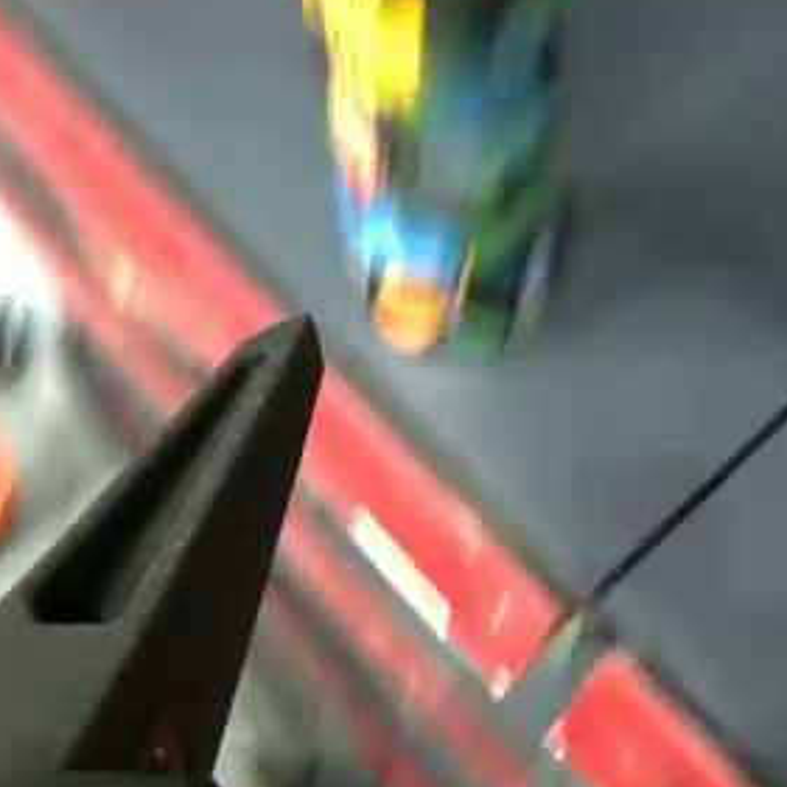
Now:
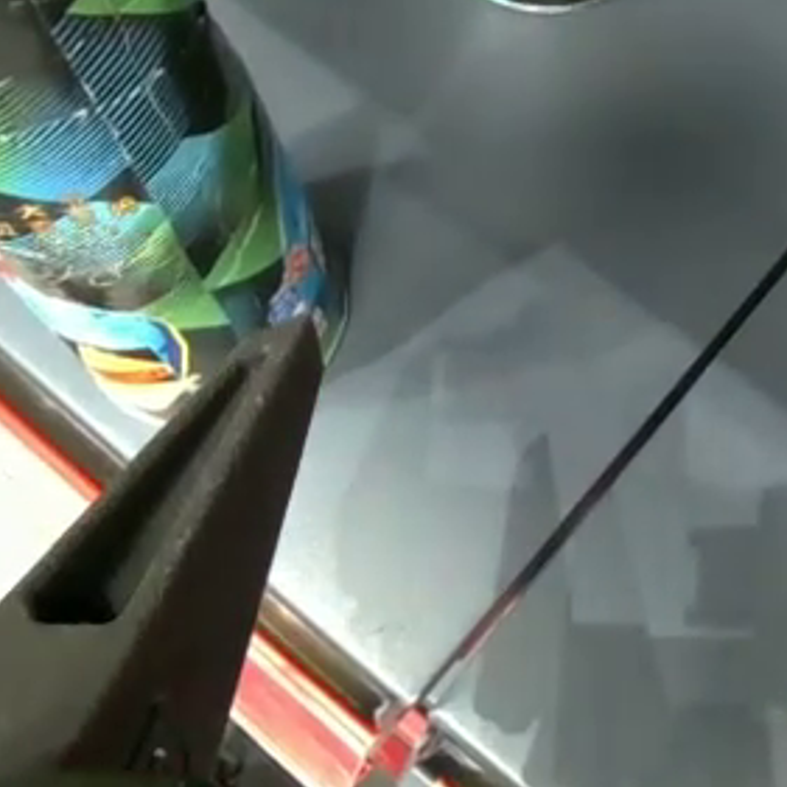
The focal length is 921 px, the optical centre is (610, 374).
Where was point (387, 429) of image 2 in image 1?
[569, 390]
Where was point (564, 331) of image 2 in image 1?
[723, 332]
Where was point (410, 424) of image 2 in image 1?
[596, 385]
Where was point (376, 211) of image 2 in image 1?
[577, 228]
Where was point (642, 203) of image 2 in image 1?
out of view
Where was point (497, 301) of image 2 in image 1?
[670, 303]
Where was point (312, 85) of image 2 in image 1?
hidden
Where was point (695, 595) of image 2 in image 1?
out of view
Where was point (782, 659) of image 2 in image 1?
out of view
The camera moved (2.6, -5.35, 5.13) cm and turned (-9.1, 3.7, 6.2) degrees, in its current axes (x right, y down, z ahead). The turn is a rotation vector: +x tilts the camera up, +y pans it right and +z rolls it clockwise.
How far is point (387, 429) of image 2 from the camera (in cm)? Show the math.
Match in image 1: (569, 390)
Lens distortion: small
With the camera's turn undone = (569, 390) rotated by (9.1, -3.7, -6.2) degrees = (502, 250)
Disparity in y = 250 - 429 = -179 px
Pixels from centre = 250 - 374 = -124 px
Depth = (focal length · move down - pixels from centre · move ahead) / disparity = (921 · (-5.35) - (-124) · 5.13) / (-179) = (-4927.35 - (-636.12)) / (-179) = -4291.23 / (-179) = 24.0 cm
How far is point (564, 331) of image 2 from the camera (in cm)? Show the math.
Match in image 1: (723, 332)
Lens distortion: small
With the camera's turn undone = (723, 332) rotated by (9.1, -3.7, -6.2) degrees = (651, 175)
Disparity in y = 175 - 331 = -156 px
Pixels from centre = 175 - 374 = -199 px
Depth = (focal length · move down - pixels from centre · move ahead) / disparity = (921 · (-5.35) - (-199) · 5.13) / (-156) = (-4927.35 - (-1020.87)) / (-156) = -3906.48 / (-156) = 25.0 cm
